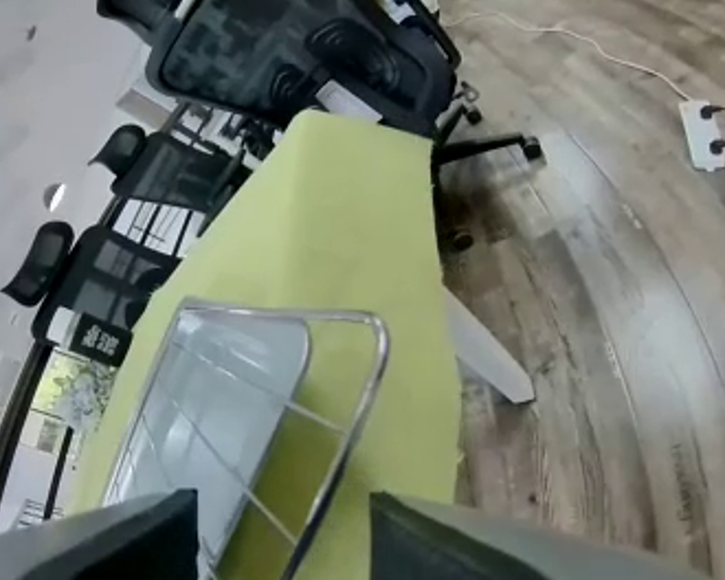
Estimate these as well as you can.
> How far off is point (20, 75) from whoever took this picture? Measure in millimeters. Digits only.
2723
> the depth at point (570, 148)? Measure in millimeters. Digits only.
989
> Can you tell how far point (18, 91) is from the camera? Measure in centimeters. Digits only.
281.4
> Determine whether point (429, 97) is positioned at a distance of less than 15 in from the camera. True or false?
False.
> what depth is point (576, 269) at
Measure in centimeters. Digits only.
83.3
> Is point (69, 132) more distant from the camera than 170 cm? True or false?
True.
